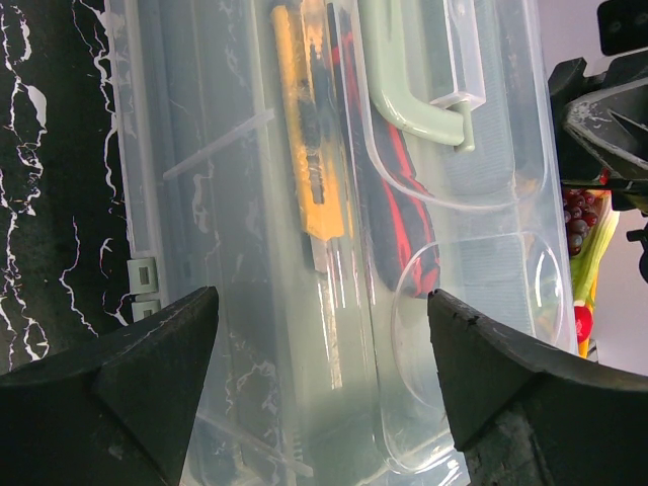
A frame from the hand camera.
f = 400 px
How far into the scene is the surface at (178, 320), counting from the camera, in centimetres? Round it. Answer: 11 centimetres.
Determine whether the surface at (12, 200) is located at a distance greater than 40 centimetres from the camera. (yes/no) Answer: No.
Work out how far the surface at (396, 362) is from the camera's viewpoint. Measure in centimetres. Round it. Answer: 14 centimetres.
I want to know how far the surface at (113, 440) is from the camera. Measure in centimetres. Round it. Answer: 8 centimetres.
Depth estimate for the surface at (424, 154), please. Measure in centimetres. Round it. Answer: 16 centimetres.
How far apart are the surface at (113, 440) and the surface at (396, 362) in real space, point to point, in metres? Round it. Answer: 0.09 metres.
